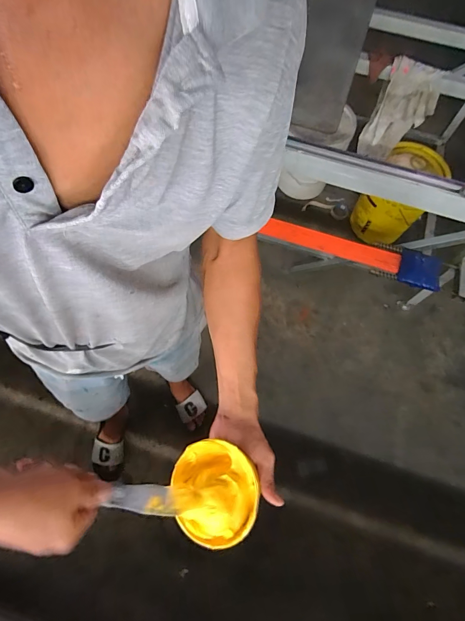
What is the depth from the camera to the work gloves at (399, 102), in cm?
112.6
